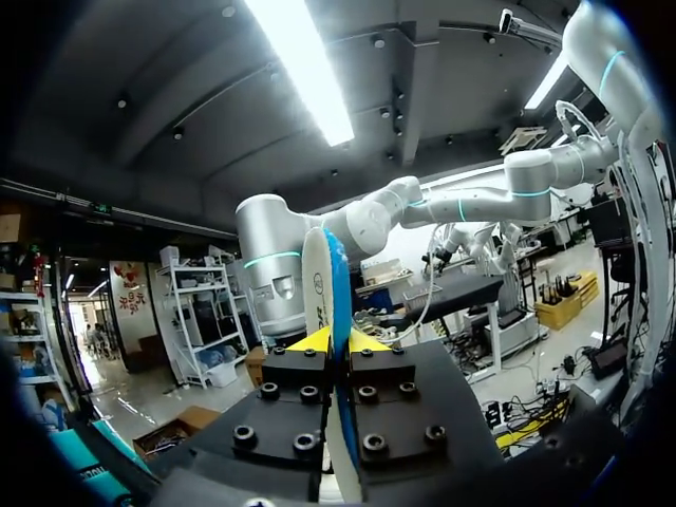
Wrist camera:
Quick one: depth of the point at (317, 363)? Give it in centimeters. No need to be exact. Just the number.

8

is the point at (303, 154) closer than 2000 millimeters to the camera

no

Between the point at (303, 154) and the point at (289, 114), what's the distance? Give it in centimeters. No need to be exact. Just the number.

113

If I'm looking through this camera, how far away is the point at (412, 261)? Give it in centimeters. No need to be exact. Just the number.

482

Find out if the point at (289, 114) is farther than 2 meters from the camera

yes

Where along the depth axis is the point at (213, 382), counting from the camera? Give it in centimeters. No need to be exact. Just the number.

228

